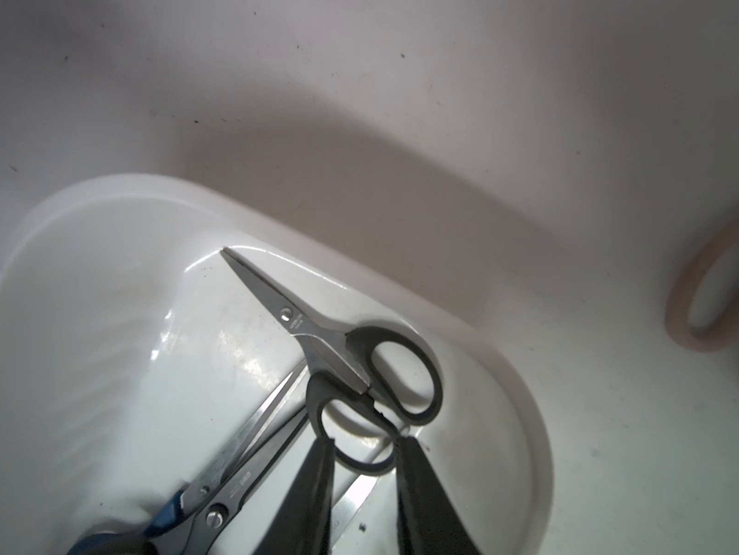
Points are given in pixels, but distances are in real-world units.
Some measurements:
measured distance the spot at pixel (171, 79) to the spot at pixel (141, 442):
0.156 m.
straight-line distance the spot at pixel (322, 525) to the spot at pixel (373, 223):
0.100 m.
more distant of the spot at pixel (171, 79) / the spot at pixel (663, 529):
The spot at pixel (663, 529).
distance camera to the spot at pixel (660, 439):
0.150 m.
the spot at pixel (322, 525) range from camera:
0.077 m.
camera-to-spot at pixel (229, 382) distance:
0.145 m.
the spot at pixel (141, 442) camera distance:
0.146 m.
